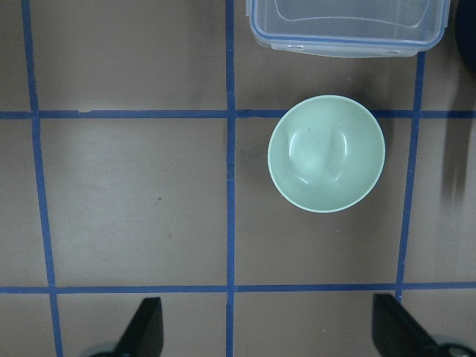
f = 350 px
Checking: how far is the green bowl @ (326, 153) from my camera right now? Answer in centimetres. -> 44 cm from the camera.
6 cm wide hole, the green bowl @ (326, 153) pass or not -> No
